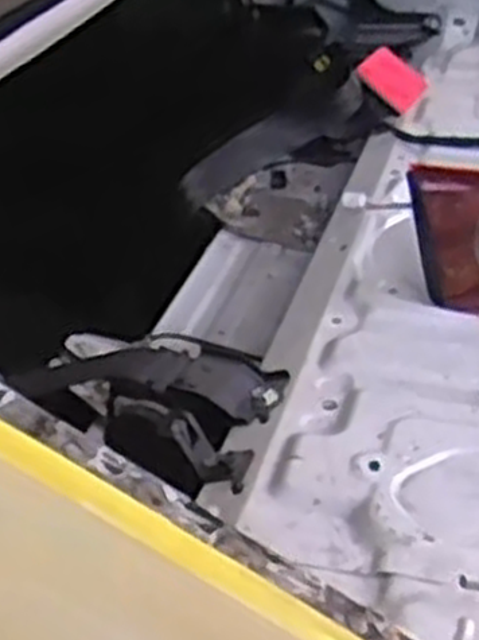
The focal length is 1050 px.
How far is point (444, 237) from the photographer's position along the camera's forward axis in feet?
2.73

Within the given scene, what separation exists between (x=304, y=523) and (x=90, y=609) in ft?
0.81

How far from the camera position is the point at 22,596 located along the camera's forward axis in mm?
392

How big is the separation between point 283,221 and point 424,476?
0.60 meters

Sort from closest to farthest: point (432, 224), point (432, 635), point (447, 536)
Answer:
point (432, 635)
point (447, 536)
point (432, 224)

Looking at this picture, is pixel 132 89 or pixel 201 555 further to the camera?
pixel 132 89

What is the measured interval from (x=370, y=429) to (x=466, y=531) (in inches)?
4.37

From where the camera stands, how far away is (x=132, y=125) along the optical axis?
1599 millimetres

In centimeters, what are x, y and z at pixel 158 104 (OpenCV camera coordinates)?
(-11.8, -30.6, 157.8)

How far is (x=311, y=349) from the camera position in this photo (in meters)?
0.80

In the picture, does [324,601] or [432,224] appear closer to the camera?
[324,601]

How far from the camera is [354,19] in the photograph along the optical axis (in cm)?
142.5

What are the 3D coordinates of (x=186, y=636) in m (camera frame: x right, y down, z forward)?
(-0.020, 0.120, 0.386)

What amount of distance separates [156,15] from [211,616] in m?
1.25

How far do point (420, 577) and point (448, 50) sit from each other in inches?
37.70

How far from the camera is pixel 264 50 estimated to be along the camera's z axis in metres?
1.49

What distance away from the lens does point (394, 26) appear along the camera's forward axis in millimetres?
1422

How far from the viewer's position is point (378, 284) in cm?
87.6

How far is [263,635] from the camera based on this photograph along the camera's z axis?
0.39 meters

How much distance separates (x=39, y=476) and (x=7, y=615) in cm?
5.5

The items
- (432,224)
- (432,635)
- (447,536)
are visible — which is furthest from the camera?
(432,224)

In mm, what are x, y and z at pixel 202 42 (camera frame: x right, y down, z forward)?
(-51, -376, 1518)
